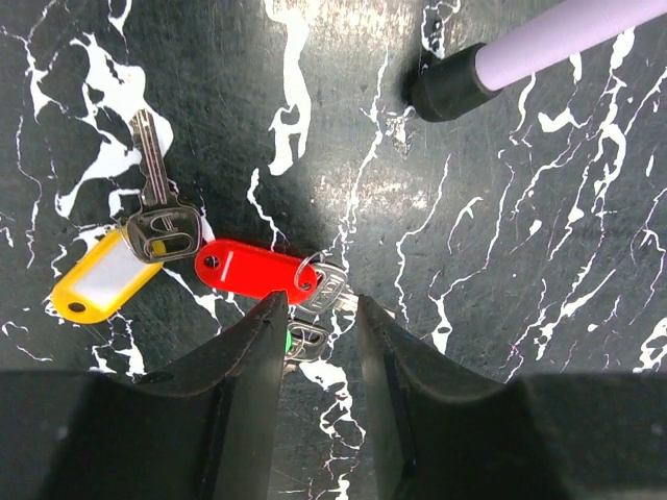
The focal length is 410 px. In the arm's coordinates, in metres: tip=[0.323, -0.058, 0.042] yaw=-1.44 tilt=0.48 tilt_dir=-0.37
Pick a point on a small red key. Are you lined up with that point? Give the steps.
Small red key: pixel (240, 268)
Where the gripper would land: (308, 276)
Gap right in the image ≈ -0.027 m
Gap up in the image ≈ 0.006 m
Image right, in the arm's axes = (cos(yaw), sin(yaw)) = (cos(-1.44), sin(-1.44)) = (0.130, -0.991)
Image up, in the arm's axes = (-sin(yaw), cos(yaw)) = (0.991, 0.130)
Move = gap right * image right + gap up * image up = -0.027 * (0.130, -0.991) + 0.006 * (0.991, 0.130) = (0.002, 0.028) m
New position = tip + move = (0.323, -0.058) + (0.002, 0.028) = (0.325, -0.030) m
Distance to move = sqrt(0.002^2 + 0.028^2) = 0.028 m
Lined up (within 0.02 m)? 0.028 >= 0.02, so no
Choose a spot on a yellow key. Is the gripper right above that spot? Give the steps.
Yellow key: pixel (109, 275)
Where the gripper would land: (308, 276)
Gap right in the image ≈ -0.075 m
Gap up in the image ≈ 0.008 m
Image right, in the arm's axes = (cos(yaw), sin(yaw)) = (cos(-1.44), sin(-1.44)) = (0.130, -0.991)
Image up, in the arm's axes = (-sin(yaw), cos(yaw)) = (0.991, 0.130)
Move = gap right * image right + gap up * image up = -0.075 * (0.130, -0.991) + 0.008 * (0.991, 0.130) = (-0.002, 0.075) m
New position = tip + move = (0.323, -0.058) + (-0.002, 0.075) = (0.321, 0.017) m
Distance to move = sqrt((-0.002)^2 + 0.075^2) = 0.075 m
Lined up (within 0.02 m)? 0.075 >= 0.02, so no
